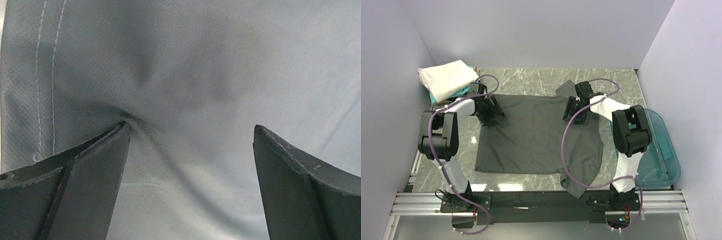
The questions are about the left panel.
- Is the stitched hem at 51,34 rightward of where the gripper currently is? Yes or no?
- no
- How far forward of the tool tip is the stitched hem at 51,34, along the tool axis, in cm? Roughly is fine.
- Around 1cm forward.
